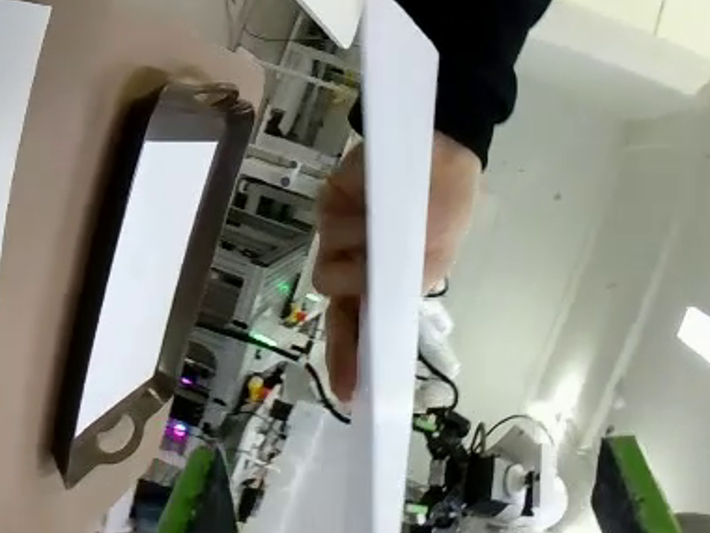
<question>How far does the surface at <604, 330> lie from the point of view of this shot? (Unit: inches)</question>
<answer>I'd estimate 187.8 inches.</answer>
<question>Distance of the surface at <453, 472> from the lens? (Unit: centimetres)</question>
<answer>76.7 centimetres.</answer>
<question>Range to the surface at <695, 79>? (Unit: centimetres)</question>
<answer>359.0 centimetres or so.</answer>
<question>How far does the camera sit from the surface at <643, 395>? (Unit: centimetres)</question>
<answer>I'd say 367.6 centimetres.</answer>
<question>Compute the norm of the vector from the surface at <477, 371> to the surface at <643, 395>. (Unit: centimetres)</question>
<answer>About 248.9 centimetres.</answer>
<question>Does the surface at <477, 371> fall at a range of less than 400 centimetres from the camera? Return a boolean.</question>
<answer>false</answer>
